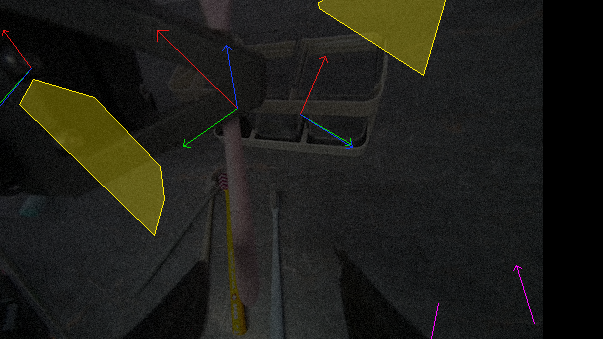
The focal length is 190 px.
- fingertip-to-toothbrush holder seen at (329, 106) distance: 13.4 centimeters.
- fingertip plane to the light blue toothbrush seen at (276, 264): 8.5 centimeters.
